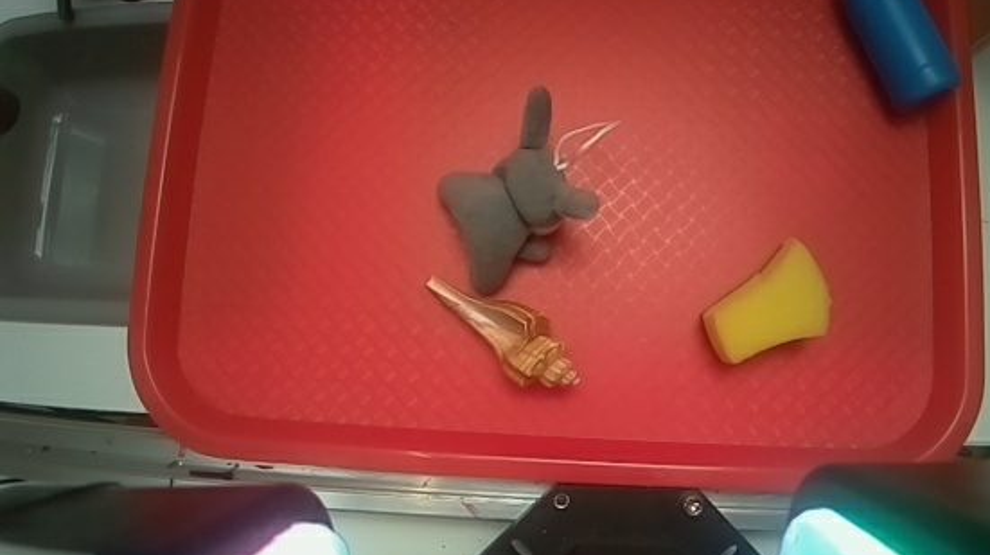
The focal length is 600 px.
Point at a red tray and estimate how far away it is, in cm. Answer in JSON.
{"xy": [200, 221], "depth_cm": 30.0}
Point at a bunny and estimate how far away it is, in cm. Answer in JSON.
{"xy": [512, 202], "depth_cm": 27.5}
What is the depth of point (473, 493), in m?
0.281
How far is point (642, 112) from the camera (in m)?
0.308
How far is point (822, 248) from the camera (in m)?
0.302
